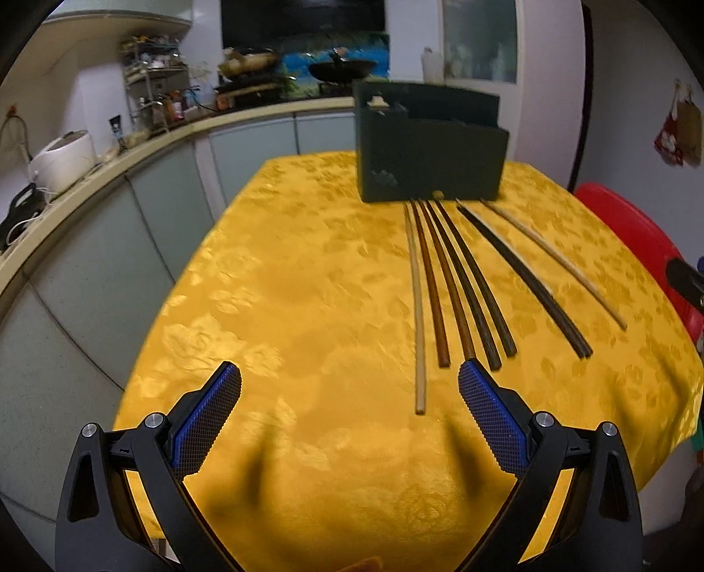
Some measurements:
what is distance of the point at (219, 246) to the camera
The distance between the lens and the point at (219, 246) is 287 mm.

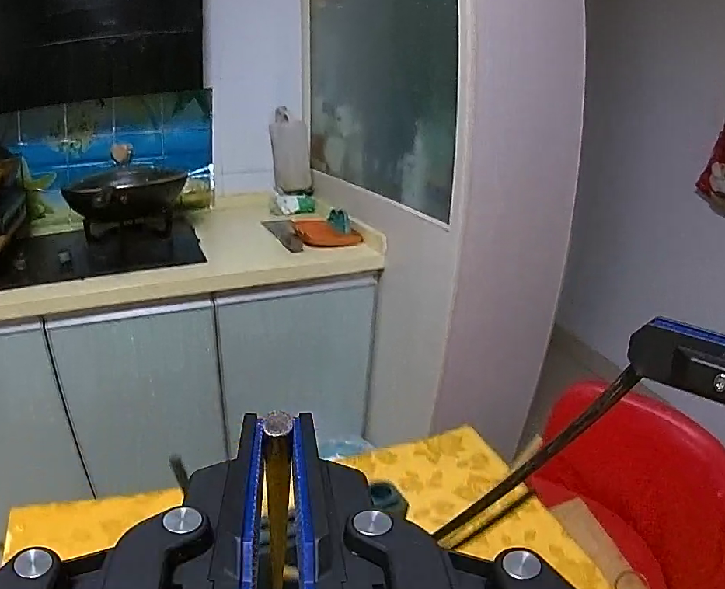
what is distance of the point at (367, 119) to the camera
The distance between the lens and the point at (367, 119) is 1100 mm.

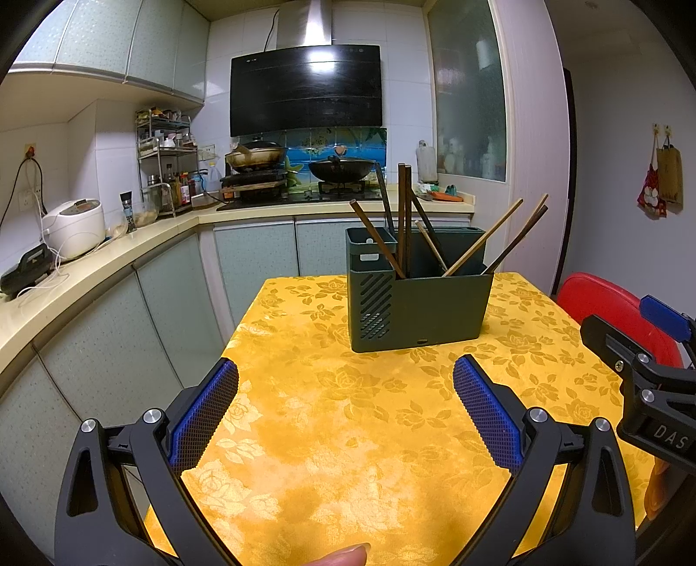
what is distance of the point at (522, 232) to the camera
The distance between the lens and the point at (522, 232) is 298 mm.

